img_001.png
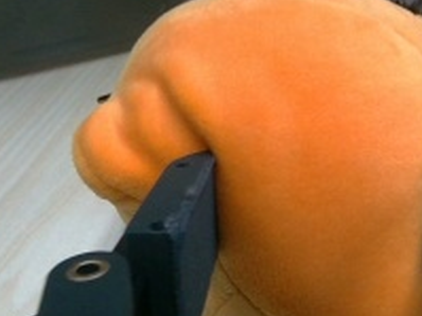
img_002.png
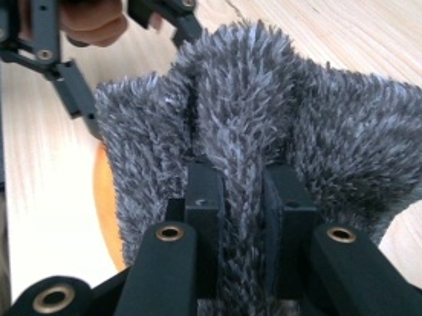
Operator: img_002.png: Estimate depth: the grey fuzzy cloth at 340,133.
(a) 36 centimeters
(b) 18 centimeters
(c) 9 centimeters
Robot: (c) 9 centimeters
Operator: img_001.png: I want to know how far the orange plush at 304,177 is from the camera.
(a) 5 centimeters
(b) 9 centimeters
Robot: (b) 9 centimeters
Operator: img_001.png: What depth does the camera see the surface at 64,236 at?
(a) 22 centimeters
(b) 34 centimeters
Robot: (a) 22 centimeters
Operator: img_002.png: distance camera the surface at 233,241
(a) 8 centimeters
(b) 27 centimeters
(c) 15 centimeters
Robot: (a) 8 centimeters
